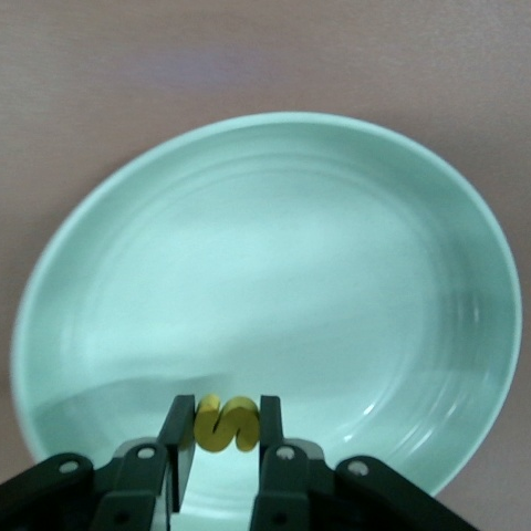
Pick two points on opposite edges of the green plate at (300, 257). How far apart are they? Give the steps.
Real size ≈ 18.5 cm
Opposite edges: (32, 274), (520, 315)
Size in pixels = √((520 − 32)² + (315 − 274)²) = 490 px
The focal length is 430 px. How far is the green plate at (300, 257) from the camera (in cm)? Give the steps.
Depth = focal length × real size / size in pixels = 430 × 18.5 / 490 = 16.2 cm
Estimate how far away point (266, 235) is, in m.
0.171
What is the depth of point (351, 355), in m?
0.194
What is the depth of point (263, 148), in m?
0.151
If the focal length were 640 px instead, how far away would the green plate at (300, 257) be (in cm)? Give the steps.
Depth = focal length × real size / size in pixels = 640 × 18.5 / 490 = 24.2 cm
